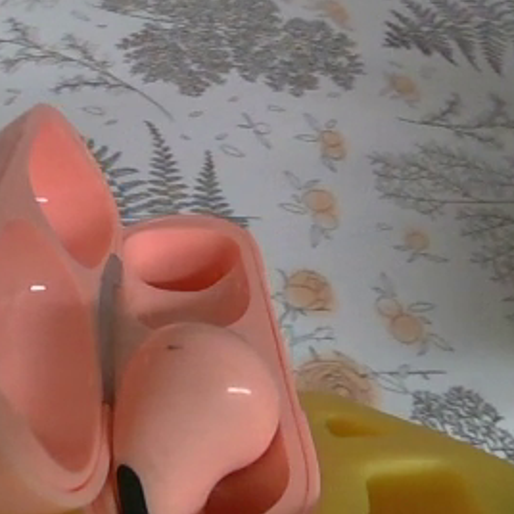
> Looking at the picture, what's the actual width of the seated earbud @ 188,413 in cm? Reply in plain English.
The seated earbud @ 188,413: about 1.4 cm.
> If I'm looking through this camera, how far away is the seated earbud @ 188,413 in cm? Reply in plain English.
6.2 cm.
